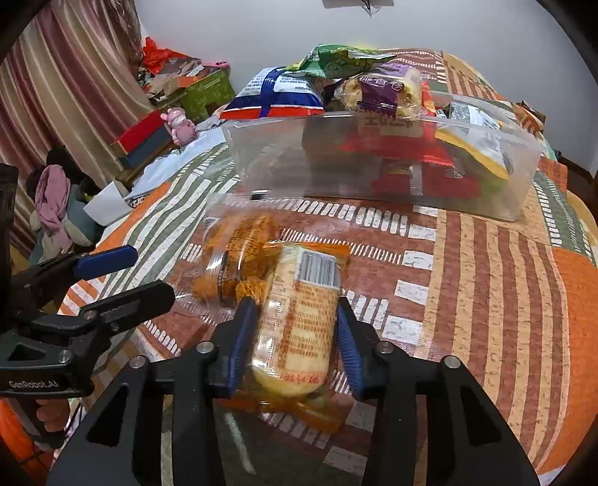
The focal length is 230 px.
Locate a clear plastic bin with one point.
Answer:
[284, 161]

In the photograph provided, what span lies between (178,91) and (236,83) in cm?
51.5

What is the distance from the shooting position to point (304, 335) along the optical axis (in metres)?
0.10

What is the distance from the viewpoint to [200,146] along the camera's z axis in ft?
2.45

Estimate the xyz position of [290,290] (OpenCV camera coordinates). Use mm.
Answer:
(-1, 20, 107)

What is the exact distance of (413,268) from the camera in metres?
0.13

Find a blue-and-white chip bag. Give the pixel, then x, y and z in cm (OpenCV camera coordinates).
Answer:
(273, 94), at (-1.4, -11.3, 14.2)

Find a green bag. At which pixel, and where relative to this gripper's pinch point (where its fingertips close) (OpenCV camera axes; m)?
(336, 60), offset (0.027, -0.153, -0.023)

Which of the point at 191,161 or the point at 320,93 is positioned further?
the point at 191,161

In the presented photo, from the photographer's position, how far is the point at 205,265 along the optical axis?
5.35 inches

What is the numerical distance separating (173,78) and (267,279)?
5.491ft

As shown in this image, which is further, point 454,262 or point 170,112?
point 170,112

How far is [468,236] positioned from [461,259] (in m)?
0.02

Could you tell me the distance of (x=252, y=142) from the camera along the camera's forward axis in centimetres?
16.7

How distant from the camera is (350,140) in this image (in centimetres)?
14.3

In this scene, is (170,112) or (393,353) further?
(170,112)

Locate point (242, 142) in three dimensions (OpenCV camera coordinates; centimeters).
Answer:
(-4.0, -8.5, 17.0)

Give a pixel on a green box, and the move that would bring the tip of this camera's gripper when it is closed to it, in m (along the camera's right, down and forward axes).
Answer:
[204, 94], offset (-0.590, -1.068, 1.084)

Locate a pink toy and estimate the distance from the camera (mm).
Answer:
(179, 125), 851 mm

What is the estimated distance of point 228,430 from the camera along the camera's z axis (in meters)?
0.09

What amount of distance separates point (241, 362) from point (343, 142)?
14.5 centimetres

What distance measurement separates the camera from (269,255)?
129 mm
